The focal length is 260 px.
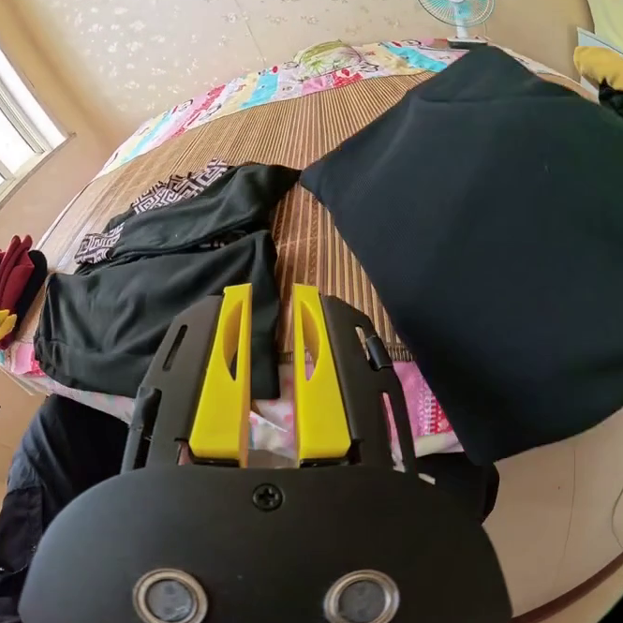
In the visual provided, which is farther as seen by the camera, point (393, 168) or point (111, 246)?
point (111, 246)

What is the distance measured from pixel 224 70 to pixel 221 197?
188.3 centimetres

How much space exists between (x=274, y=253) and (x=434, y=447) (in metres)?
0.302

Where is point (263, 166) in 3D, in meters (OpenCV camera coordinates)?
(-0.084, -0.278, 0.440)

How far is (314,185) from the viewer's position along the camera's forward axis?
0.370 meters

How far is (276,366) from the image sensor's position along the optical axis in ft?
0.900

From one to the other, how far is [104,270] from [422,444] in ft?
1.935

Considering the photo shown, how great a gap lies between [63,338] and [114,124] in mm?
2558

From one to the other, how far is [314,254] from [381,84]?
32.04 inches

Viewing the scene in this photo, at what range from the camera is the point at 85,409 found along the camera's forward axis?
0.448 meters

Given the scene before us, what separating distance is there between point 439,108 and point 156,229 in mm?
514

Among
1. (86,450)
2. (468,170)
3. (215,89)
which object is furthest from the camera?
(215,89)

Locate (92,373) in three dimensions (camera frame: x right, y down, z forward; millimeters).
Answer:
(-344, 106, 307)

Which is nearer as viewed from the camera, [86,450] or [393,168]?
[393,168]

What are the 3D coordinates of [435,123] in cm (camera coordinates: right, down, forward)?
(11.3, -15.5, 17.4)

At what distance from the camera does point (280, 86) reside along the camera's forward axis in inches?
38.23

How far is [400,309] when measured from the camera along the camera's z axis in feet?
0.708

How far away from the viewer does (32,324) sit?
45.4cm

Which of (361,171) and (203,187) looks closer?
(361,171)

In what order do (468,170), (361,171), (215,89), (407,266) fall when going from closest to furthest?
(468,170) < (407,266) < (361,171) < (215,89)

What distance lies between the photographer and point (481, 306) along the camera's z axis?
0.150 metres

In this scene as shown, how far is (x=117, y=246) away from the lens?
0.446 meters

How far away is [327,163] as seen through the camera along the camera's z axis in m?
0.333
